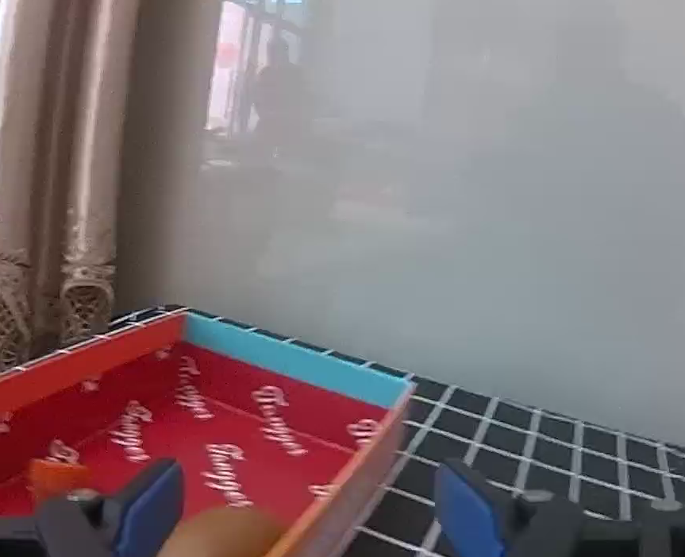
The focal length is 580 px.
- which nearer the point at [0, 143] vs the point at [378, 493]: the point at [378, 493]
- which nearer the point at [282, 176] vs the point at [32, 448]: the point at [32, 448]
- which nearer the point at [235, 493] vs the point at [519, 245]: the point at [235, 493]
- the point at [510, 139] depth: 0.513 m
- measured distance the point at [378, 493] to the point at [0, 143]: 0.496 m
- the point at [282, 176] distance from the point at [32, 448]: 0.387 m
